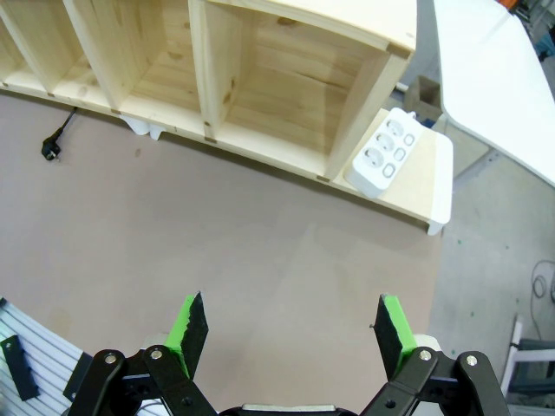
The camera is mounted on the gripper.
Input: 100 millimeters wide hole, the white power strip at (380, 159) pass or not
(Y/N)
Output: Y.
